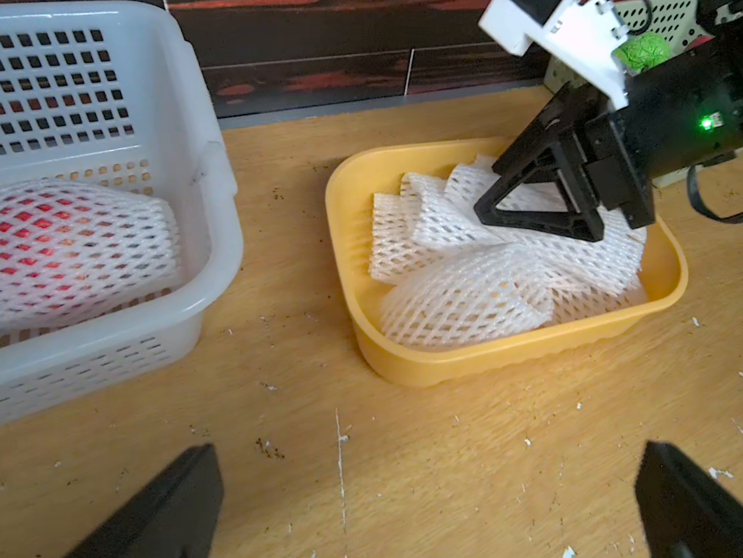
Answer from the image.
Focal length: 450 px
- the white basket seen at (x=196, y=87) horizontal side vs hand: left
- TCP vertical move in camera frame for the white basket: up
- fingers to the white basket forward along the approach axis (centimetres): 21.9
